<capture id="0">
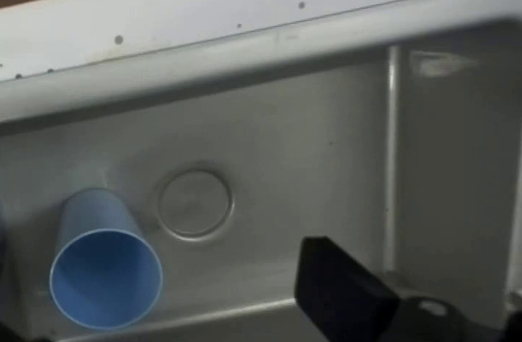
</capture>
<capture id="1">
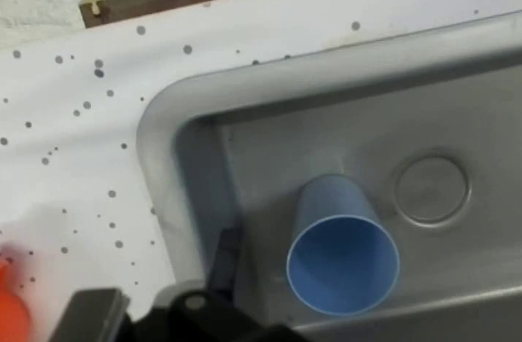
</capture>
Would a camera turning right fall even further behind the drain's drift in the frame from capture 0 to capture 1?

No.

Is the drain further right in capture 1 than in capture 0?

Yes.

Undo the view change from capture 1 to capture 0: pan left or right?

Left.

